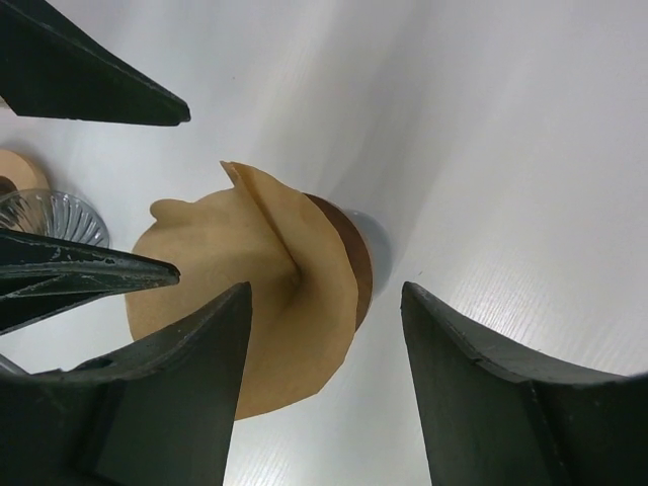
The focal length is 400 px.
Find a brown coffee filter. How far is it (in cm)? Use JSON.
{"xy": [259, 233], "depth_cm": 19.2}
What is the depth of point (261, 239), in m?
0.196
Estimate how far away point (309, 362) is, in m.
0.159
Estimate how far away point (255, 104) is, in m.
0.378
